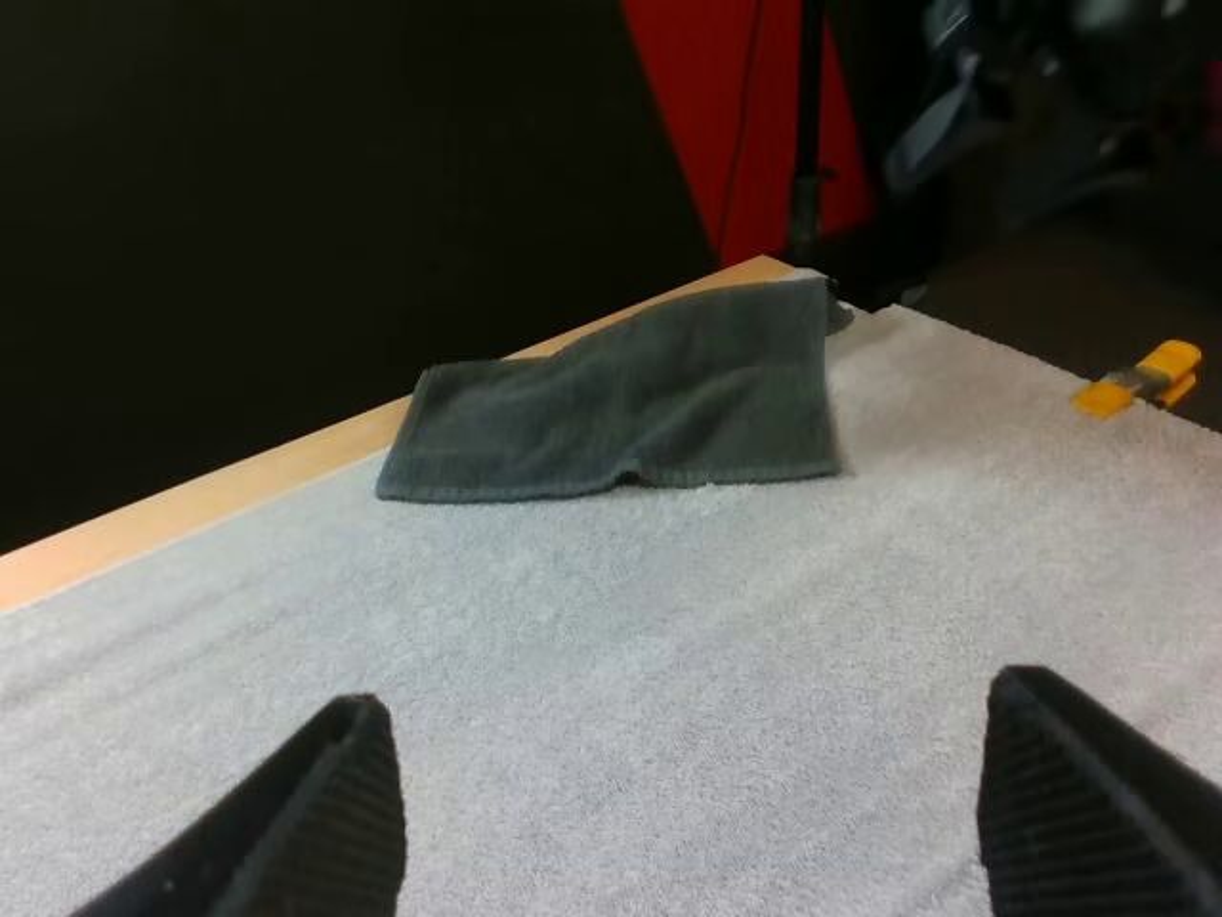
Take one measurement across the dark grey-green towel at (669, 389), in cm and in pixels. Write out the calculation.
True span ≈ 27.2 cm
Opposite edges: (408, 410), (823, 377)
Span in the image = sqrt((823 - 408)^2 + (410 - 377)^2) = 416 px
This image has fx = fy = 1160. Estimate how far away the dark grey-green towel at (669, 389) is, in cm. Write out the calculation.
Depth = focal length * true span / span in the image = 1160 * 27.2 / 416 = 75.8 cm
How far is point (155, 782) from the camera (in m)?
0.51
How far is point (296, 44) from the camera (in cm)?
93.4
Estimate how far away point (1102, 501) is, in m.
0.64
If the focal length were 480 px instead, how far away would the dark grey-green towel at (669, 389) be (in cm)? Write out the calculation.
Depth = focal length * true span / span in the image = 480 * 27.2 / 416 = 31.4 cm
